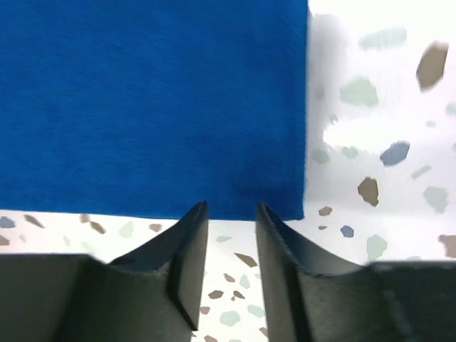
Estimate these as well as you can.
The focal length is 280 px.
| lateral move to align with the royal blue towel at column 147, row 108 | 4.9 cm to the left |
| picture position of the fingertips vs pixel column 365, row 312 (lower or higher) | higher |
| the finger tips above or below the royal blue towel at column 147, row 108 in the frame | below |
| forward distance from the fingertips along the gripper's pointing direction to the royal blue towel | 5.3 cm |
